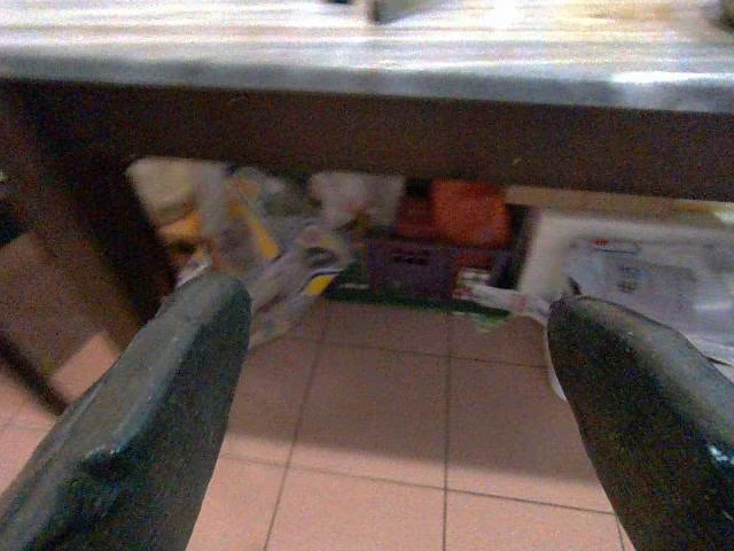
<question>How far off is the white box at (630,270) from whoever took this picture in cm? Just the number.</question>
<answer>82.5</answer>
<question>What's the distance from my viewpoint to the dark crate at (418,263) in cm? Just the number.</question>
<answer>103.3</answer>
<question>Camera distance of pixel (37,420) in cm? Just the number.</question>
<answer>89.0</answer>
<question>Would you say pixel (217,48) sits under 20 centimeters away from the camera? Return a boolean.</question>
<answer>False</answer>
